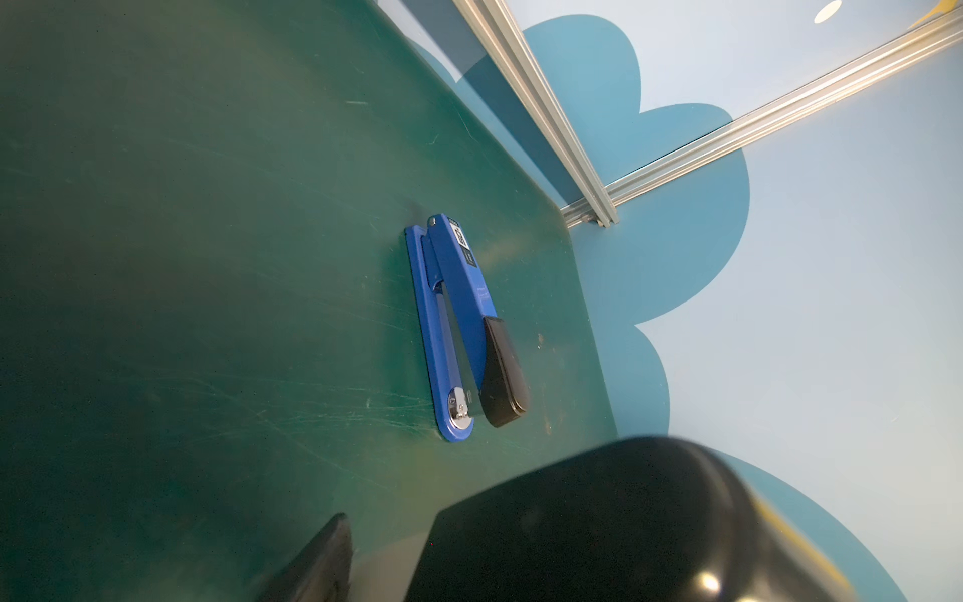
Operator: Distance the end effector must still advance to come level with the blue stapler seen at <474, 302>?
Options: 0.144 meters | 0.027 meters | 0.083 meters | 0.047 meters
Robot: 0.144 meters
